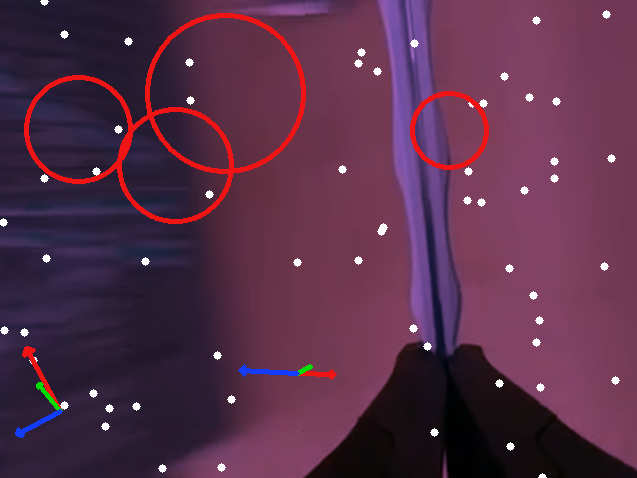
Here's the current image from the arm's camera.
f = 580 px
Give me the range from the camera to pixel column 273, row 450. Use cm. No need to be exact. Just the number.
33
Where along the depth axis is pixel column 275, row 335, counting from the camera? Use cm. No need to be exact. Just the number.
32
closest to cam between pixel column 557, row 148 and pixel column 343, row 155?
pixel column 557, row 148
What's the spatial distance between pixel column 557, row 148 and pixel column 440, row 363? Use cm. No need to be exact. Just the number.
15
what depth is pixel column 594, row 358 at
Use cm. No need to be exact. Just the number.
21
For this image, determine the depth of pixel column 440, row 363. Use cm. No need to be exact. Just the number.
9
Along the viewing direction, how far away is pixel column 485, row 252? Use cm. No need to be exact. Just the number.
23
